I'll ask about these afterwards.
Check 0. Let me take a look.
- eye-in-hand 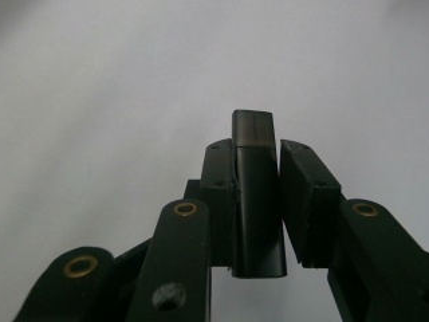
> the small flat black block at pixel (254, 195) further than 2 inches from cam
Yes.
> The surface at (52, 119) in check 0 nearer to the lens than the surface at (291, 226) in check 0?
No.
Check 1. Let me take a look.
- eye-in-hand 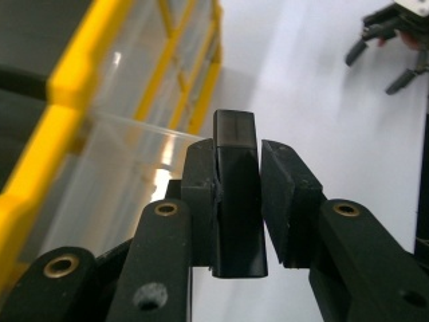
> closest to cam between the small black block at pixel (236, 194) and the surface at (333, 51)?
The small black block at pixel (236, 194).
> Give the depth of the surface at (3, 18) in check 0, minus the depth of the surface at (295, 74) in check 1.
-13.6 inches.
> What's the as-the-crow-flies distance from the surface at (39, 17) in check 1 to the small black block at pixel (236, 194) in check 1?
6.3 inches.
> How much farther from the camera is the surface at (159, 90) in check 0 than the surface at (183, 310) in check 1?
4.6 inches.
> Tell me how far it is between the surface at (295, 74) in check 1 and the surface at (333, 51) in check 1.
3.3 inches.
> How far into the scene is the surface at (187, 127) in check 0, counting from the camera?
6.2 inches.
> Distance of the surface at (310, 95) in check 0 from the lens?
7.0 inches.
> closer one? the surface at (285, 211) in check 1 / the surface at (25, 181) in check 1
The surface at (285, 211) in check 1.
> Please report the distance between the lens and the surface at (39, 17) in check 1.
6.5 inches.
